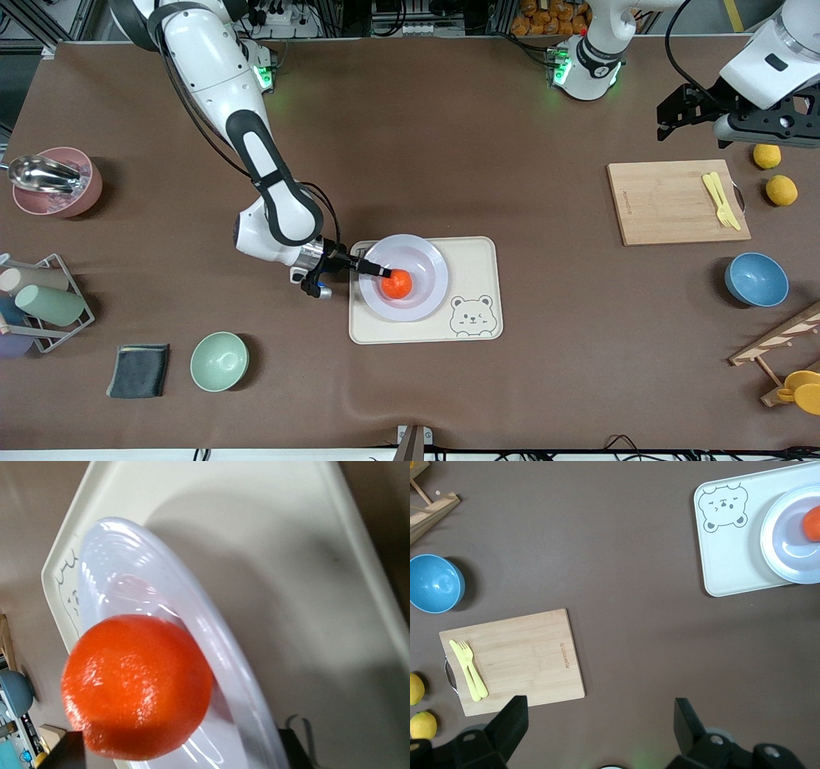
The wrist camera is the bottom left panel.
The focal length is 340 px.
Nearer to camera: the orange at column 136, row 685, or the plate at column 185, row 588? Reply in plain English. Answer: The plate is in front.
Quick check: width of the orange at column 136, row 685? Round it. Reply in plain English. Answer: That'd be about 7 centimetres.
Measure the straight-line distance from the orange at column 136, row 685 to the plate at column 185, row 588. Round it. Reply in plain English. Answer: About 5 centimetres, straight-line.
